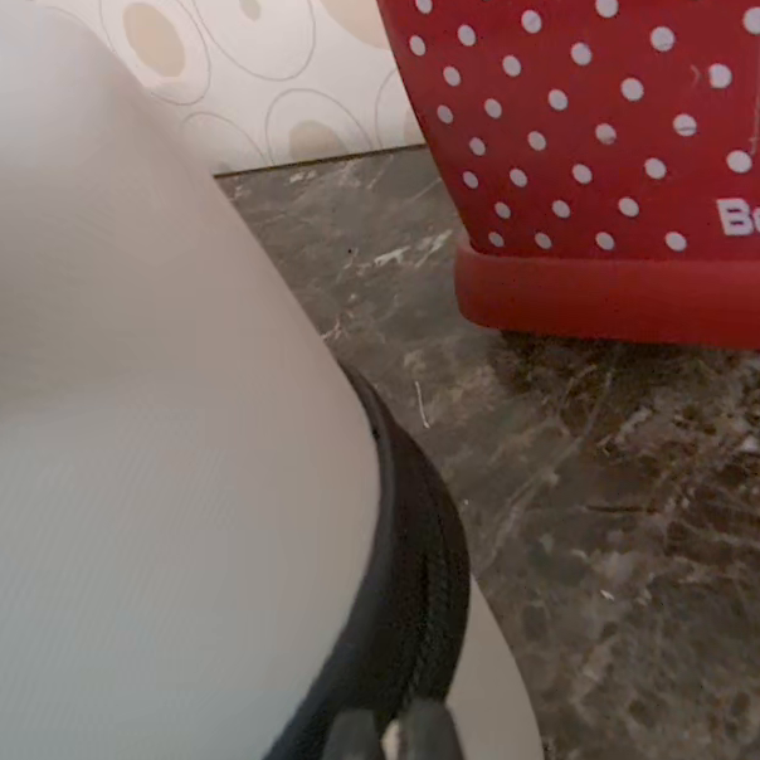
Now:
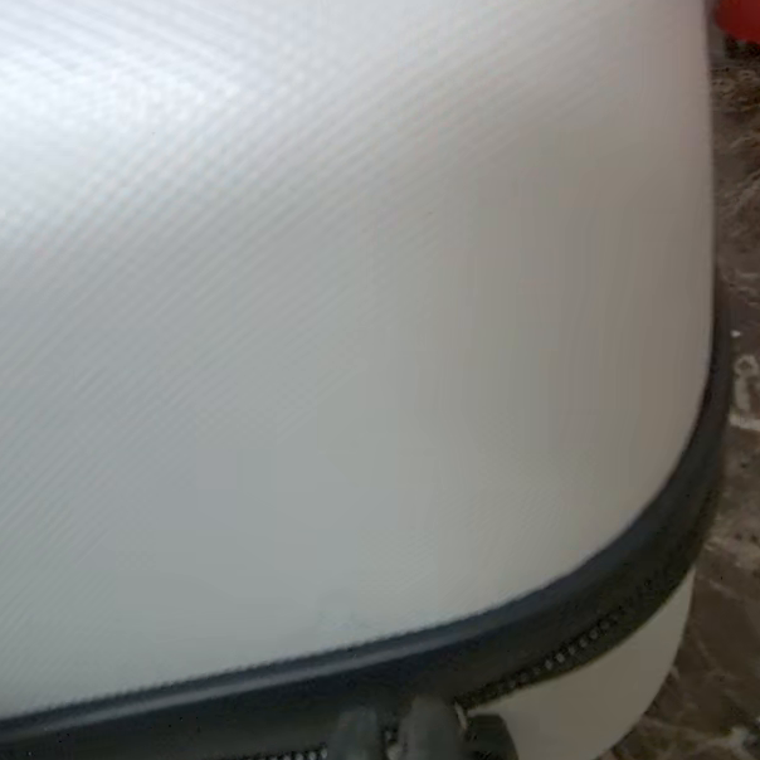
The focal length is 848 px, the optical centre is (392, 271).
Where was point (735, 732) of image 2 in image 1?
out of view
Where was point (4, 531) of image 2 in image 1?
out of view
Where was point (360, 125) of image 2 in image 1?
out of view
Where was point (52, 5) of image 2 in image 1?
out of view
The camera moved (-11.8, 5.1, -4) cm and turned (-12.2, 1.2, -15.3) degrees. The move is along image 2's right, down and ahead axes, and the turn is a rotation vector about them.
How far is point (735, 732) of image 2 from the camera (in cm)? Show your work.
In image 1: out of view, so can't triangulate
Estimated depth ≈ 19.9 cm
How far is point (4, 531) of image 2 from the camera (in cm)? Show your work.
In image 1: out of view, so can't triangulate
Estimated depth ≈ 7.9 cm
